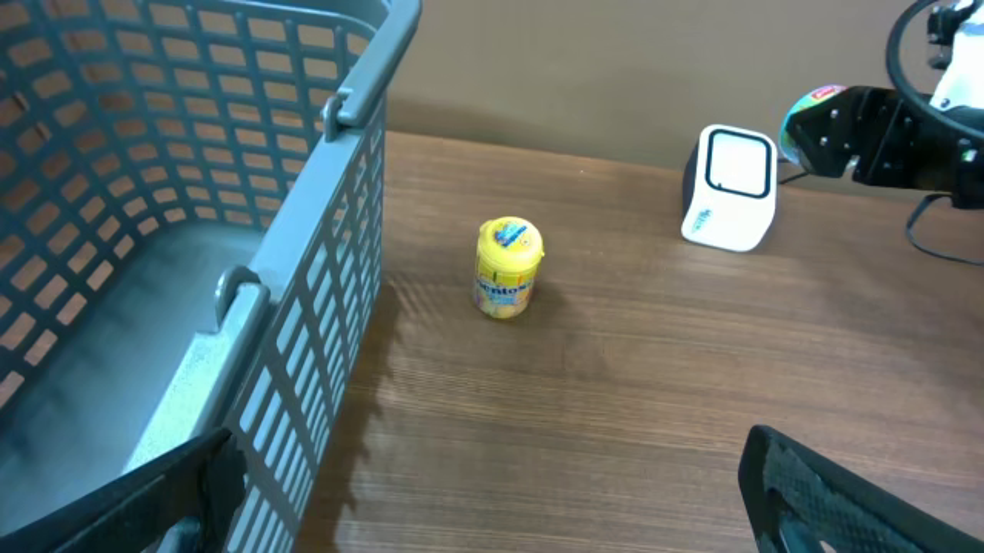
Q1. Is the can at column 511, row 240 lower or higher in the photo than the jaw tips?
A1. In the photo, the can at column 511, row 240 appears higher than the jaw tips.

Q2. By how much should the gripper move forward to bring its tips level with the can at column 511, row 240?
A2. 327 mm.

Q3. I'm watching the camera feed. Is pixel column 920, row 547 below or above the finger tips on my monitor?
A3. Pixel column 920, row 547 appears below the finger tips in the camera image.

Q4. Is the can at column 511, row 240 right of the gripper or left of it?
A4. My answer: right.

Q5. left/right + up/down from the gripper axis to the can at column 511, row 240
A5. Move 16 mm right and 87 mm down.

